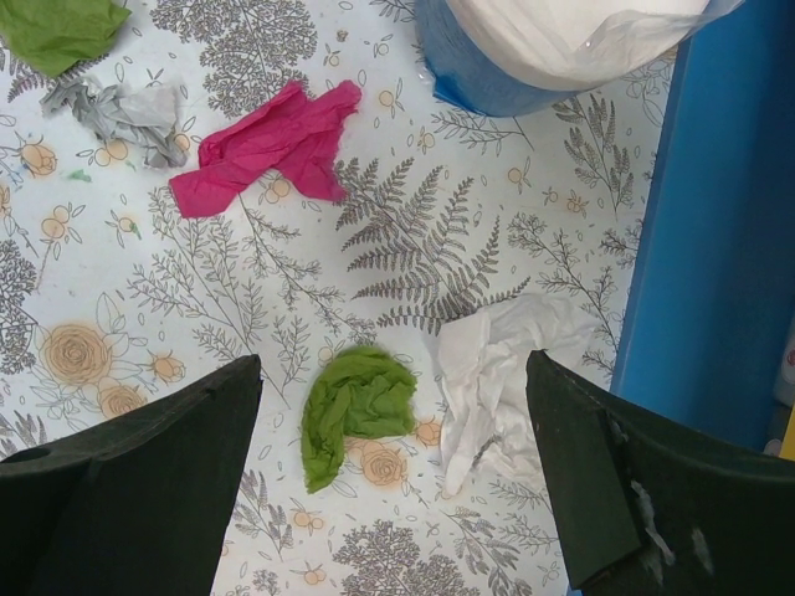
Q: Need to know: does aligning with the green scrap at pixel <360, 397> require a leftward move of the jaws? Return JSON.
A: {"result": true}
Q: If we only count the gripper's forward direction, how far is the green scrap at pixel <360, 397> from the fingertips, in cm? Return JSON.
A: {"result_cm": 7}
